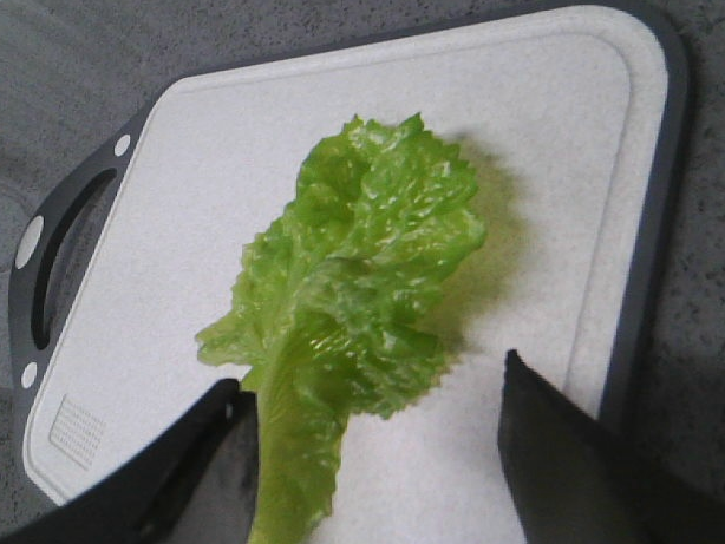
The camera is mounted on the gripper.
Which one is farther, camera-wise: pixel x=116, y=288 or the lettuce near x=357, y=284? Pixel x=116, y=288
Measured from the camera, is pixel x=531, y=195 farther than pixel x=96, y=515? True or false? True
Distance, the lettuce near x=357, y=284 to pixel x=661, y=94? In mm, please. Approximately 104 mm
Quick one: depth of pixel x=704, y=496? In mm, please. Approximately 71 mm
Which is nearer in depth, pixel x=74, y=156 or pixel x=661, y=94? Pixel x=661, y=94
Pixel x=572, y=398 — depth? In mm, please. Approximately 155 mm
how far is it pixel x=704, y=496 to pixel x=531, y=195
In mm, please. Approximately 123 mm
